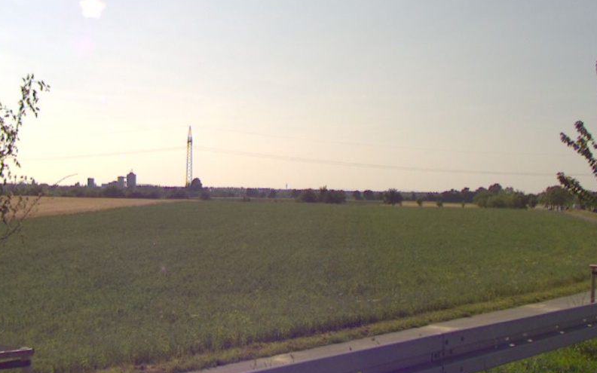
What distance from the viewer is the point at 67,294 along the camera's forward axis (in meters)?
25.8

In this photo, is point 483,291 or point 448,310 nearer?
point 448,310

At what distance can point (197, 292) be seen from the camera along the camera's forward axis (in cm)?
2676

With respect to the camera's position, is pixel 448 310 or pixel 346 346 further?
pixel 448 310

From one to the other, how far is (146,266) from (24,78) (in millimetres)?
29922

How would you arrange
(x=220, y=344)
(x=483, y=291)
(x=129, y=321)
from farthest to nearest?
(x=483, y=291) > (x=129, y=321) > (x=220, y=344)

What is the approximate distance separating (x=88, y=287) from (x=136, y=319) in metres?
7.22

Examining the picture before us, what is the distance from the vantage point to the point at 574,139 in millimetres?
17404

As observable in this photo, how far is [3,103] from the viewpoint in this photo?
559cm

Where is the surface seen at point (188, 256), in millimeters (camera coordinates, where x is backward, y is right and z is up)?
(-41361, -6097, -3733)

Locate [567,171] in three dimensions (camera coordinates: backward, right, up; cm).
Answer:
(-1751, 557, 29)

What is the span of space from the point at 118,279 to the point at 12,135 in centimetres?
2479

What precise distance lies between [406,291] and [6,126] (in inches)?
983

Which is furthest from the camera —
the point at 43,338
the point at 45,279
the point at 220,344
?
the point at 45,279

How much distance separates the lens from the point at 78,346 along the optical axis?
16.6 metres

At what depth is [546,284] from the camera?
3543 cm

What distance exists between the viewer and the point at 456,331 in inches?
930

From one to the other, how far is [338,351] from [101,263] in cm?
1831

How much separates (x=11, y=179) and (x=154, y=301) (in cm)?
1911

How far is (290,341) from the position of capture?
66.9ft

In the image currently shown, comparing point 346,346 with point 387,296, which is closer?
point 346,346

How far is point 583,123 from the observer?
16811 millimetres

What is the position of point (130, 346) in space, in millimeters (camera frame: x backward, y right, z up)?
(-17168, -3914, -3629)
